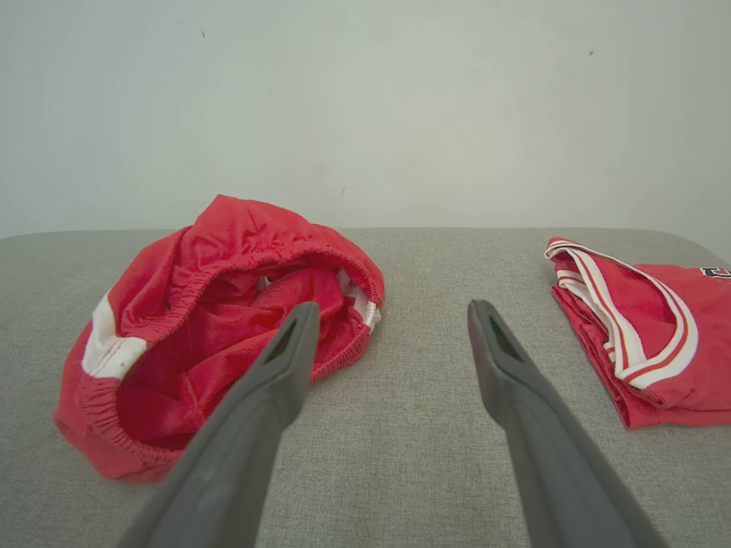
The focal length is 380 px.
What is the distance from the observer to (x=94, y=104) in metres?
0.68

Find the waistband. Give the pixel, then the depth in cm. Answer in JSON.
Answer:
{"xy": [284, 255], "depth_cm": 25.0}

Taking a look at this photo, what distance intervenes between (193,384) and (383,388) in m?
0.11

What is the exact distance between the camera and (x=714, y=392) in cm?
19.1

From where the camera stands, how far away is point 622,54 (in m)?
0.51

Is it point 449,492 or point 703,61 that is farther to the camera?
point 703,61

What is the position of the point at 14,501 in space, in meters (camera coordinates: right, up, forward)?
(-0.199, -0.129, 0.210)

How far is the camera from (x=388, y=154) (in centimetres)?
62.9

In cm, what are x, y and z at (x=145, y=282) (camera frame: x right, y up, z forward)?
(-12.6, -0.5, 22.7)

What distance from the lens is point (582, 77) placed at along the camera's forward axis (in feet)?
1.73

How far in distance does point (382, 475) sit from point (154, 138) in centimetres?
70.2

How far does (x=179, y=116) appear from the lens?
66.1 centimetres

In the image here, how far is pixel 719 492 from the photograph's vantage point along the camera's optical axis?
0.532 feet

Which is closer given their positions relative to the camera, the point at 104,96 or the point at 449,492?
the point at 449,492

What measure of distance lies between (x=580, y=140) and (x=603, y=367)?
470 millimetres

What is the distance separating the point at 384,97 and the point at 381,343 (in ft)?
1.48

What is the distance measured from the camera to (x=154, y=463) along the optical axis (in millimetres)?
190
